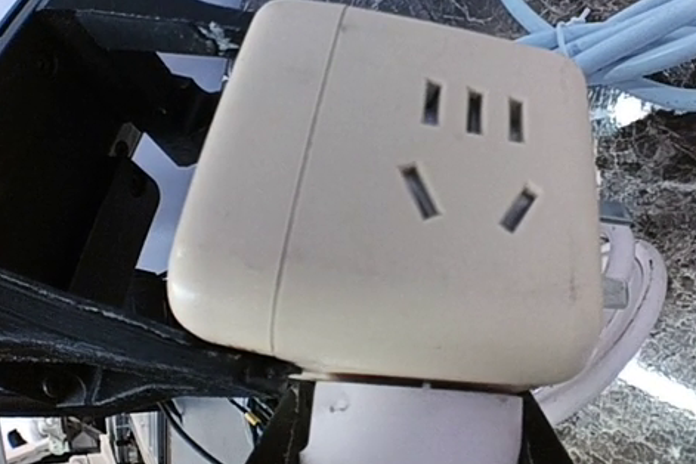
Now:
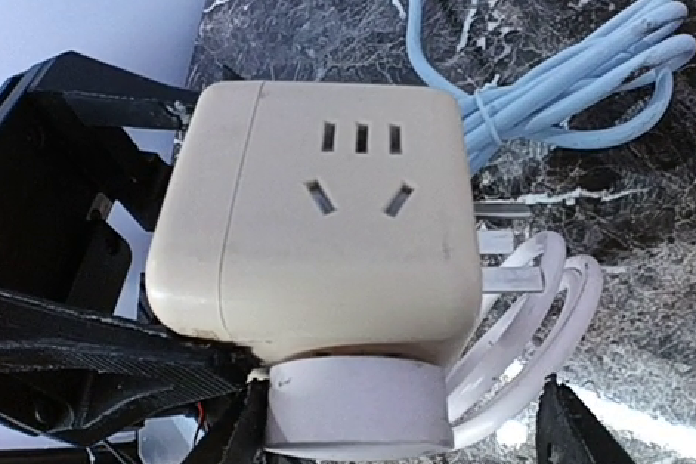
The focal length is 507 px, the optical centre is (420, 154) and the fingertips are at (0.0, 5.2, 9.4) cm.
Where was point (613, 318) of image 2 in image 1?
[685, 239]
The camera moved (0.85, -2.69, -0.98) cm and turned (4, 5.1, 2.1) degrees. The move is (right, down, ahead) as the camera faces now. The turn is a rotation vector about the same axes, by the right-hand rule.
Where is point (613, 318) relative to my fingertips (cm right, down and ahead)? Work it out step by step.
In image 1: (685, 239)
Lens distortion: too large to triangulate
Depth by eye ~ 20.0 cm
Right of the camera ~ 8.3 cm
Down from the camera ~ 7.0 cm
Offset = (right, down, depth) - fingertips = (8.3, 7.0, 20.0) - (0.0, 5.2, 9.4) = (8.3, 1.8, 10.6) cm
If I closed now, would that point be between the fingertips? no
